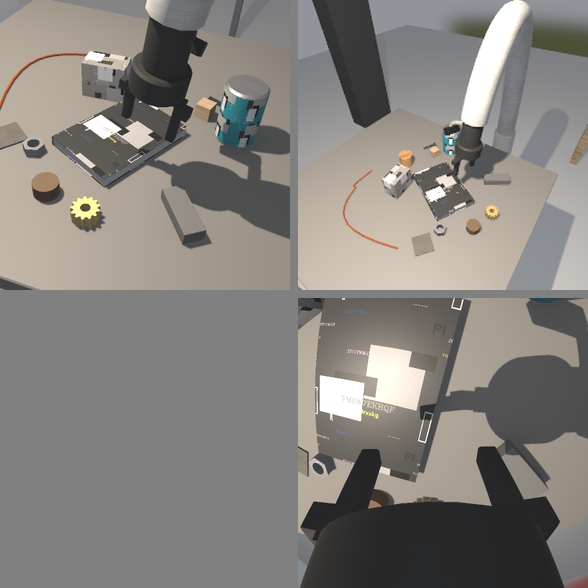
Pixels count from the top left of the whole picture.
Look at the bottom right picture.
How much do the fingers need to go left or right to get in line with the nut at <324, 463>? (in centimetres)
left by 14.1 cm
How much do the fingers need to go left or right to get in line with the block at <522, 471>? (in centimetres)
right by 10.6 cm
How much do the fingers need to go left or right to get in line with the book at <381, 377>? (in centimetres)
left by 4.3 cm
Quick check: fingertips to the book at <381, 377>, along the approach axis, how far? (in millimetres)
69 mm
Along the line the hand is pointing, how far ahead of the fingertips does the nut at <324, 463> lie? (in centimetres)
8.2 cm
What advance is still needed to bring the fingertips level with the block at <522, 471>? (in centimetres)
4.3 cm
